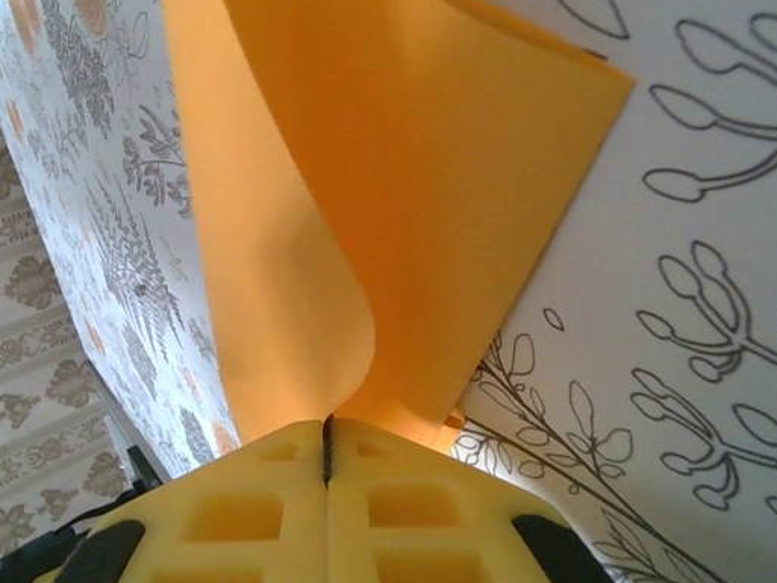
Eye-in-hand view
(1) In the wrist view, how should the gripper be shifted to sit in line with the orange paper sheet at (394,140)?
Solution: Right 0.9 cm, up 4.9 cm
